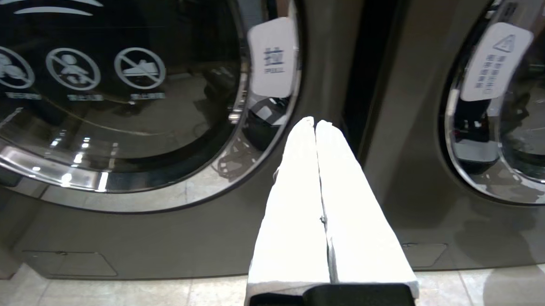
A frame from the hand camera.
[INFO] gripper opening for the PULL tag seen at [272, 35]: 5.2 centimetres
